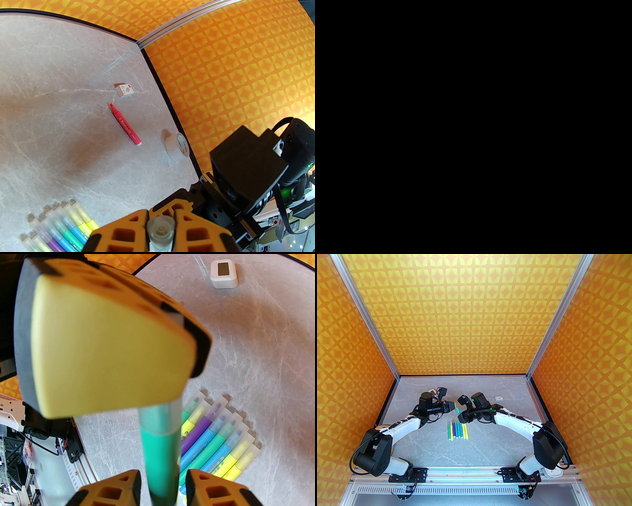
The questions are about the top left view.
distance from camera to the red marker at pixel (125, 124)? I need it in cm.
38.2 centimetres
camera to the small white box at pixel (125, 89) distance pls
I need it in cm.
42.5 centimetres
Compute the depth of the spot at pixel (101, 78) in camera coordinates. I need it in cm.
38.1 centimetres
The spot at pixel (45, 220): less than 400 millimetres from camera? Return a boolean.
True
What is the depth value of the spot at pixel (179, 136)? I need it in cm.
55.4 centimetres
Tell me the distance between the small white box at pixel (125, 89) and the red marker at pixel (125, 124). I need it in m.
0.104 metres
